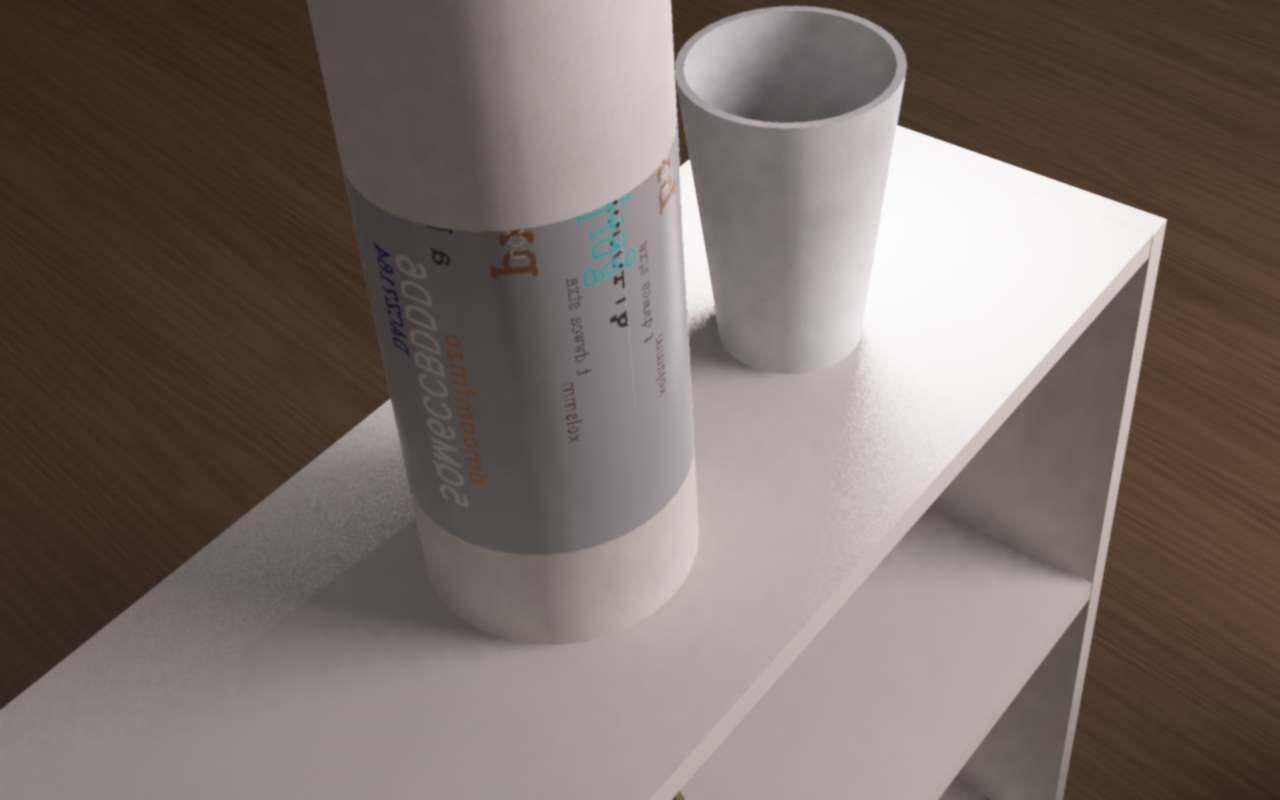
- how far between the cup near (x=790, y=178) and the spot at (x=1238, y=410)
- Going straight from the cup near (x=790, y=178) to the spot at (x=1238, y=410) covers 72.2 cm.
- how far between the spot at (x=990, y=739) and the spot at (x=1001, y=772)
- Going straight from the spot at (x=990, y=739) to the spot at (x=1001, y=772) covers 2.4 cm.
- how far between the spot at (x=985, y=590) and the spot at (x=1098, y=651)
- Going straight from the spot at (x=985, y=590) to the spot at (x=1098, y=651) covers 26.6 cm.
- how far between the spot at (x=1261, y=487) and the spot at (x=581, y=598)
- Going straight from the spot at (x=1261, y=487) to the spot at (x=581, y=598) covers 73.1 cm.
